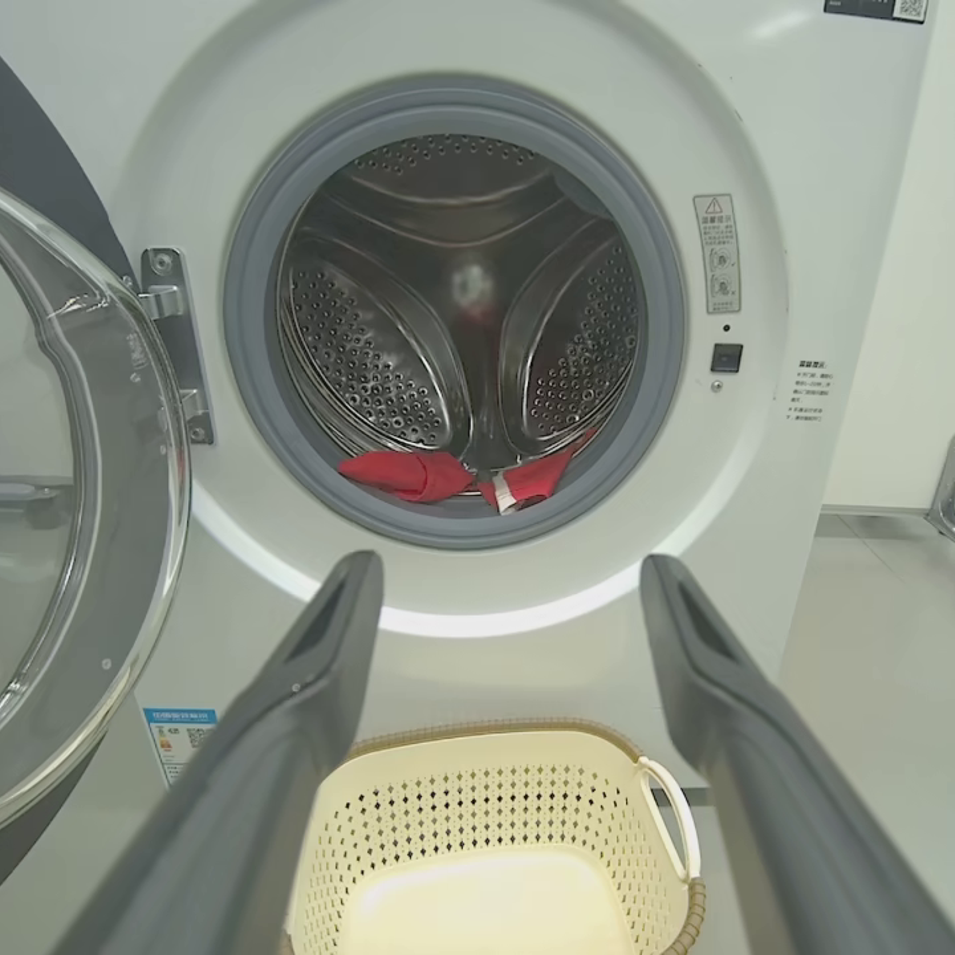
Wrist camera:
(1) Which side of the metal latch would I tap, left or right as seen in the image, to move it farther from the grey rubber seal? Format: JSON
Solution: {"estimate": "right"}
(2) Should the camera pan left to bring the metal latch to the centre of the shot? Format: JSON
Solution: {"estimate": "yes"}
(3) Cutting away the image from the top down, is the grey rubber seal gone before the metal latch? Format: JSON
Solution: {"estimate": "yes"}
